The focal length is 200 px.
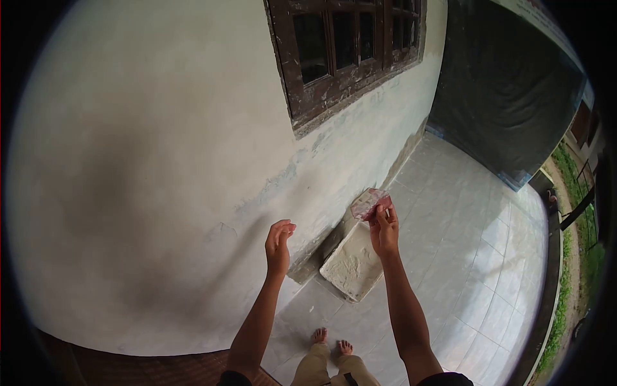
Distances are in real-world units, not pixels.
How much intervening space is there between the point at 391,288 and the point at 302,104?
49.6 centimetres

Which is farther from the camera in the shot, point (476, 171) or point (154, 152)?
point (476, 171)

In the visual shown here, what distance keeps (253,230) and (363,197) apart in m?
0.32

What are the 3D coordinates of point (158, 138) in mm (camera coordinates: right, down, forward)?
(-255, -101, 253)

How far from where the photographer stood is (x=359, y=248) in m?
1.04

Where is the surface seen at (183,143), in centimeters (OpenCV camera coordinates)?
(-20.7, -9.1, 27.1)

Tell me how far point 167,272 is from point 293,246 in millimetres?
535

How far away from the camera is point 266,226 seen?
22.63 inches

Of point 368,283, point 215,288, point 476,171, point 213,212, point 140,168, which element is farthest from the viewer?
point 476,171

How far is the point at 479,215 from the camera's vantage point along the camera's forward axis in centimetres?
152.7

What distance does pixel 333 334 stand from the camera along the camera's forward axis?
1136 millimetres

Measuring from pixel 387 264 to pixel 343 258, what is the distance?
2.061 ft

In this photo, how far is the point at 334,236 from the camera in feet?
4.08

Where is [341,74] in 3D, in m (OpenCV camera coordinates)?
(0.100, -0.369, 0.501)

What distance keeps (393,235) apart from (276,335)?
1.27m

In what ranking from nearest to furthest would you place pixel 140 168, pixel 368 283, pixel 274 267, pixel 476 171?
pixel 140 168
pixel 274 267
pixel 368 283
pixel 476 171

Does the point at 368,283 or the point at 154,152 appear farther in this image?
the point at 368,283

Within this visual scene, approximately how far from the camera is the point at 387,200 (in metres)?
0.45

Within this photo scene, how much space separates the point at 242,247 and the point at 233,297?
295mm

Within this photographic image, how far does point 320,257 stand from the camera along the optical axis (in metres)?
1.27

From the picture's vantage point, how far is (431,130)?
2.13 metres

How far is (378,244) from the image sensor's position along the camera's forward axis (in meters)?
0.47

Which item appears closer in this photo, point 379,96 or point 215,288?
point 215,288
